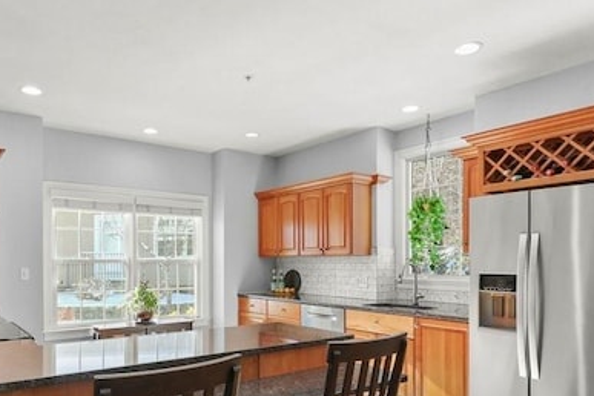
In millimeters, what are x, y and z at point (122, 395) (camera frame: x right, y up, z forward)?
(-451, -507, 1184)

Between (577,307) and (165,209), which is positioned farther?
(165,209)

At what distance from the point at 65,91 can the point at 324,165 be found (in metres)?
2.93

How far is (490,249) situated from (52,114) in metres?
3.87

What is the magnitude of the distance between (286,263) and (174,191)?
5.49ft

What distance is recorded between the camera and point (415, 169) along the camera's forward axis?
5229mm

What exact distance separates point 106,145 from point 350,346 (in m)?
4.34

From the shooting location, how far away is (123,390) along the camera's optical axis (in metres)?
1.19

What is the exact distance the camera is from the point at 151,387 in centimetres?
123

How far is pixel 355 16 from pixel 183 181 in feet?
11.4

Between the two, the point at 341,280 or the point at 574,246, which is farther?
the point at 341,280

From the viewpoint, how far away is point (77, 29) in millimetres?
2909

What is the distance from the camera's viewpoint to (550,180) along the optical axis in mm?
3352

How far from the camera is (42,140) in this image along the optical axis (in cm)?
463

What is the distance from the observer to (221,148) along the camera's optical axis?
596cm

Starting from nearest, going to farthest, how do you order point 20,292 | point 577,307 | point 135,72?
point 577,307 < point 135,72 < point 20,292

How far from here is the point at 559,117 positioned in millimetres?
3384

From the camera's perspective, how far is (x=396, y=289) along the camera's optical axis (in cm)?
517

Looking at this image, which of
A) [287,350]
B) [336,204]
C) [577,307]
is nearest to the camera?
[287,350]

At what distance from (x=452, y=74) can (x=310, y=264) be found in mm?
2786

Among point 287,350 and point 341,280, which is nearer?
point 287,350

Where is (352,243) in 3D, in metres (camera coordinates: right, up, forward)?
(0.54, -0.47, 5.00)

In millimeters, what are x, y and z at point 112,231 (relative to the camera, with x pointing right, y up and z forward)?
(-2062, -369, 5306)
